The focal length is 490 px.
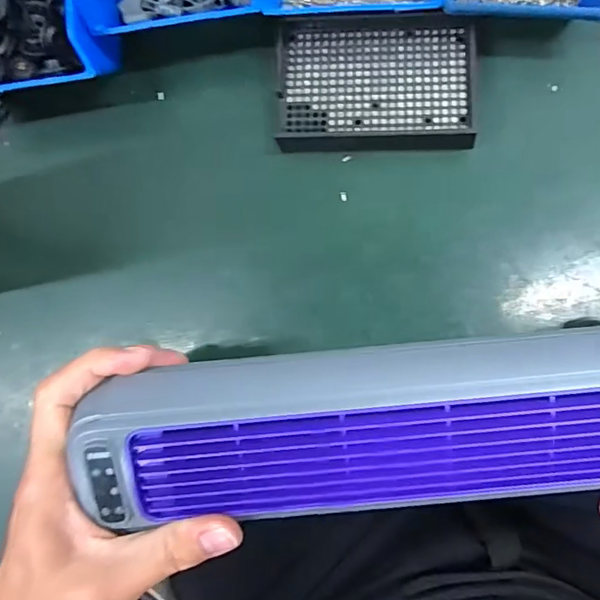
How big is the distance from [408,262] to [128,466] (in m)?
0.20

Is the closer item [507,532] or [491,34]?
[491,34]

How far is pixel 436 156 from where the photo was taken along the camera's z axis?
12.61 inches

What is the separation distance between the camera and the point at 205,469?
25.2 centimetres

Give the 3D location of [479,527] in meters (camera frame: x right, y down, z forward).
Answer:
(0.147, 0.182, 0.388)

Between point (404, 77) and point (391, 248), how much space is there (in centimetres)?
11.9

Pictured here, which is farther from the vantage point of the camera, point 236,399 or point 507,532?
point 507,532

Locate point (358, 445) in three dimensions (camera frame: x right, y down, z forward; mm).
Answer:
(30, 69, 238)

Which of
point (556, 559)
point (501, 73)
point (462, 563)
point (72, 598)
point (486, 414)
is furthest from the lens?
point (556, 559)

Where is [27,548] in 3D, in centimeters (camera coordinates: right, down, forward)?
(-12.4, 11.6, 26.1)

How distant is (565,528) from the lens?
0.41 meters

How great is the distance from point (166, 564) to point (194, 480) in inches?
1.44

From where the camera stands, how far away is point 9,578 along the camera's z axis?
0.27 m

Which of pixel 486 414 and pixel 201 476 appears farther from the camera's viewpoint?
pixel 201 476

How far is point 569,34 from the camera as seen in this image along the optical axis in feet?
1.03

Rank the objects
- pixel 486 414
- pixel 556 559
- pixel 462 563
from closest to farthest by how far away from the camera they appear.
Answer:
pixel 486 414 < pixel 462 563 < pixel 556 559

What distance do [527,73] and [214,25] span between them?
0.22m

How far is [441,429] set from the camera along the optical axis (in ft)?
0.75

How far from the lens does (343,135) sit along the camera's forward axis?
0.33 meters

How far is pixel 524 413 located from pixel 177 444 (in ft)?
0.55

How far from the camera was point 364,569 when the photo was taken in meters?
0.41

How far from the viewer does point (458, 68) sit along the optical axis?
31.9 centimetres

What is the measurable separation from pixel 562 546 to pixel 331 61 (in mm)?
435
